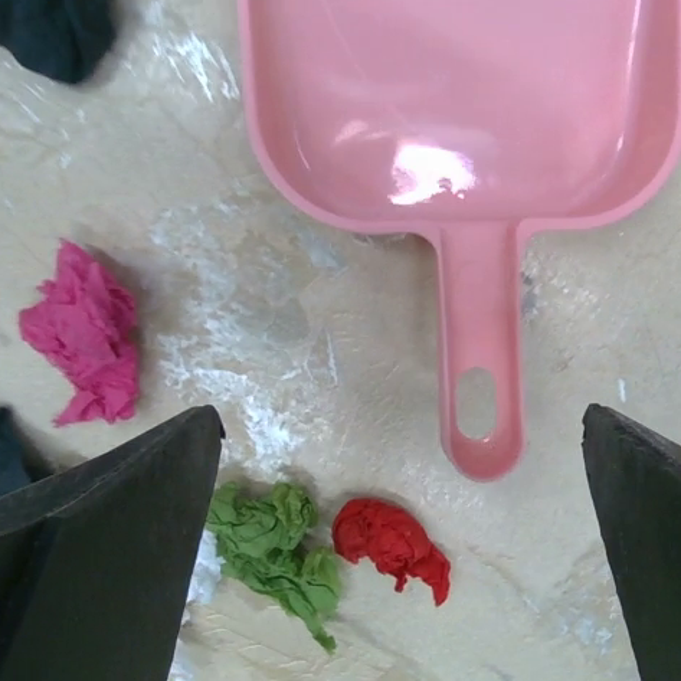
Suppose I mirror this picture across its vertical axis. Would the pink dustpan then appear on the left or right?
Options: left | right
left
Reading the picture as a north-up map, is the handle further south than the pink dustpan?
Options: no | yes
yes
If you were moving the handle instead, would you move it right or left, as the camera sees it, to put it dead centre?
Options: left | right
left
